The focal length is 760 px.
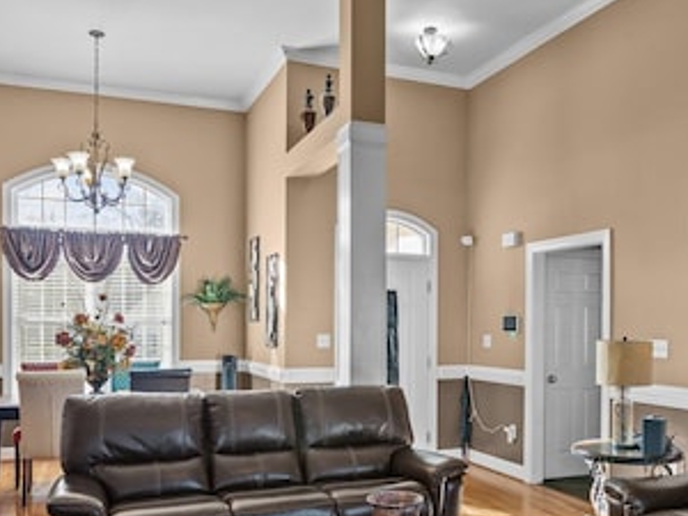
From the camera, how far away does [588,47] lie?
20.1 feet

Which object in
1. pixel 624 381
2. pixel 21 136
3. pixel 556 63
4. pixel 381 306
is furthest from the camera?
pixel 21 136

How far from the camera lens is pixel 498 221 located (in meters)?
7.18

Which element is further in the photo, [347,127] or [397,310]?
[397,310]

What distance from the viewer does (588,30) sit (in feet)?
20.1

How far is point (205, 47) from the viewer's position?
23.3ft

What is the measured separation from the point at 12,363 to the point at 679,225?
20.6ft

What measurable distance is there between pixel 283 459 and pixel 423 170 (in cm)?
411

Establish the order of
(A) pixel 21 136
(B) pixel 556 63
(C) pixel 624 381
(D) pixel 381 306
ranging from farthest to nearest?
(A) pixel 21 136
(B) pixel 556 63
(D) pixel 381 306
(C) pixel 624 381

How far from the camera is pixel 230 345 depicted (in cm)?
842

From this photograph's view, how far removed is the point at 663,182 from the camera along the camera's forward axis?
5247mm

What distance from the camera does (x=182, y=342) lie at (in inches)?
325

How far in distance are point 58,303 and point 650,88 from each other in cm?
592

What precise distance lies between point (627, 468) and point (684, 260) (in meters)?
1.58

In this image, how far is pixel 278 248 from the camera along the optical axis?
726cm

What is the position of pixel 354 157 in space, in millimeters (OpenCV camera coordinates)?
(76, -676, 5299)

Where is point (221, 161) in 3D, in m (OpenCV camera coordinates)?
(-1.35, -1.04, 8.57)

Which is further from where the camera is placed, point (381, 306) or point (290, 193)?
point (290, 193)

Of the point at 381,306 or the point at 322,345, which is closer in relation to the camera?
the point at 381,306

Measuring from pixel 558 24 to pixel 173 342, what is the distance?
4.94 metres

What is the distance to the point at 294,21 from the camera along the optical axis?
6508 millimetres

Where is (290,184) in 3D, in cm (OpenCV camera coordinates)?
(-49, -66, 715)

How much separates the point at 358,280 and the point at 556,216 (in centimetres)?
210
